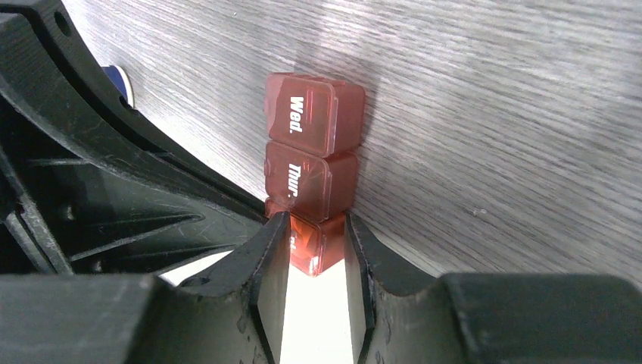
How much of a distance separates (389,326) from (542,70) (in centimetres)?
8.6

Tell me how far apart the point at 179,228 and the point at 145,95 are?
19.6 cm

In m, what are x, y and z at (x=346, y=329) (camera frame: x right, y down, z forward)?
(0.013, 0.080, 0.179)

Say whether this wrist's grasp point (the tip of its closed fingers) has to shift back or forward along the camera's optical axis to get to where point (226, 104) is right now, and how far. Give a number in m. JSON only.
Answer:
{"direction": "forward", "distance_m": 0.054}

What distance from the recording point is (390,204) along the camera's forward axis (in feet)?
0.456

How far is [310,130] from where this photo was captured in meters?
0.127

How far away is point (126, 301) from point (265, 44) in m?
0.158

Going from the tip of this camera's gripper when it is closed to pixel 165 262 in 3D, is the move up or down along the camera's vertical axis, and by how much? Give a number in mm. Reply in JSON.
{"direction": "down", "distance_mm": 18}

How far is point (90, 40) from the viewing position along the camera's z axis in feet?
1.149

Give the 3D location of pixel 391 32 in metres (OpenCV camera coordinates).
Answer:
(0.025, -0.055, 0.120)

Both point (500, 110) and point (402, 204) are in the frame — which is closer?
point (500, 110)

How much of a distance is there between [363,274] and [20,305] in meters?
0.064

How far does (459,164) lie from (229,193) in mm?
97

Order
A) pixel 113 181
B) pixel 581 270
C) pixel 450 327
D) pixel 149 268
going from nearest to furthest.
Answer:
pixel 450 327
pixel 581 270
pixel 113 181
pixel 149 268

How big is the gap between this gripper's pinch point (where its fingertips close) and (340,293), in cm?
5.1

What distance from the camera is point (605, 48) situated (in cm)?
8.2

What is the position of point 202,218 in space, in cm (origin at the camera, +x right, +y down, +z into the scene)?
(-5.2, 1.5, 14.1)

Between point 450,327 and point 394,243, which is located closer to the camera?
point 450,327

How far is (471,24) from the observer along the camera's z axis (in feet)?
0.333

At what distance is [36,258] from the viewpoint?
0.112 m

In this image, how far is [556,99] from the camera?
0.301 ft

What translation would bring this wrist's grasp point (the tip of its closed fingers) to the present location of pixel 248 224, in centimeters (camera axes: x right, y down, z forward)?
(-3.1, 0.3, 0.3)

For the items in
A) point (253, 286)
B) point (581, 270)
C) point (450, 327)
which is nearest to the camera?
point (450, 327)

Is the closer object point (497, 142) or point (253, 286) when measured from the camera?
point (253, 286)

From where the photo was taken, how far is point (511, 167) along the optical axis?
0.341 feet

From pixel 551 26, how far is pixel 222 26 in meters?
0.162

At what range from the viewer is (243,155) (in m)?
0.205
